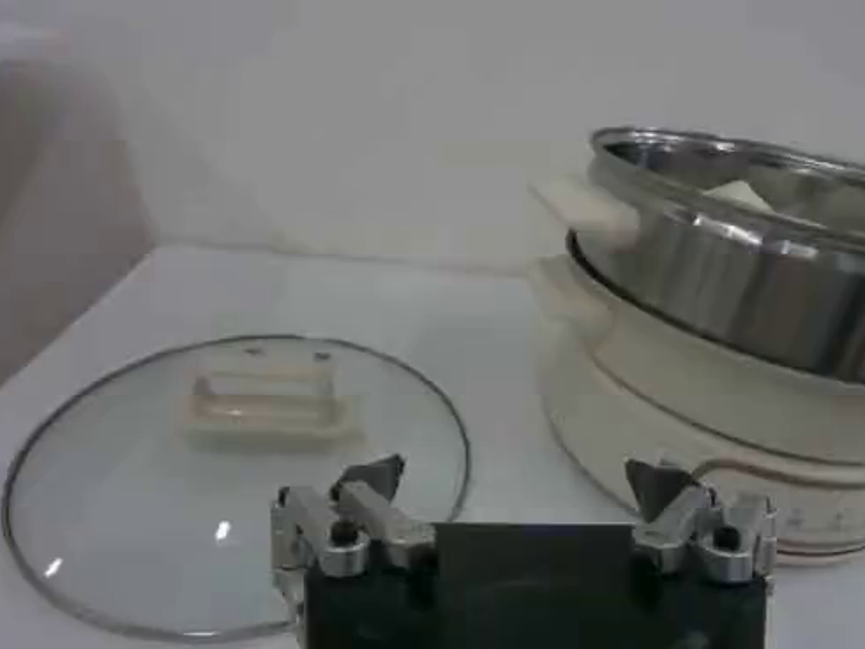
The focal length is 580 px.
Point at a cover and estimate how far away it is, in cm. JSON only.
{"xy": [124, 510], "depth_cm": 34.4}
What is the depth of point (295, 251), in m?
0.691
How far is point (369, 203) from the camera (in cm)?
66.8
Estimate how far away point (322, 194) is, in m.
0.660
